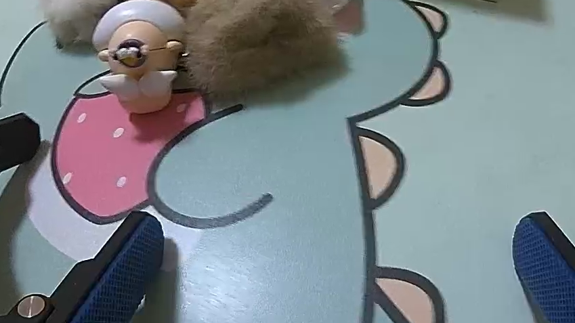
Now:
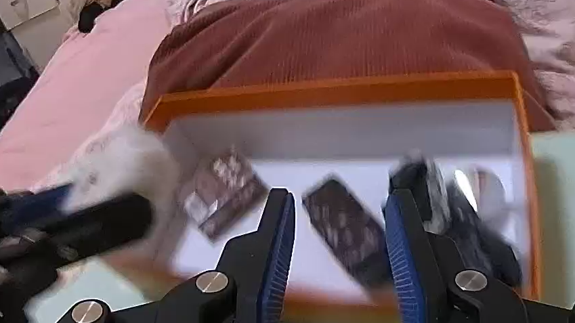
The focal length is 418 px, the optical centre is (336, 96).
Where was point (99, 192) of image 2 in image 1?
moved
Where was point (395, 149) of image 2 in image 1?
out of view
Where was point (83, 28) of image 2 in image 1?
out of view
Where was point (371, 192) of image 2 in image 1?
out of view
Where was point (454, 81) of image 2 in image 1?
out of view
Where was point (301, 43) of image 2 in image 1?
out of view
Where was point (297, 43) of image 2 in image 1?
out of view
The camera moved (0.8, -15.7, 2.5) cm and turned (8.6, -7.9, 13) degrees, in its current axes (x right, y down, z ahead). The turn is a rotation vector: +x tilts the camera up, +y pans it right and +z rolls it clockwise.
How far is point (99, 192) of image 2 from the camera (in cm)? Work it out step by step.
Same point in image 1: it moved, so can't triangulate
Depth: about 12.3 cm
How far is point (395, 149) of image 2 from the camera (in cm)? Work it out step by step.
Same point in image 1: out of view, so can't triangulate
Depth: about 26.4 cm
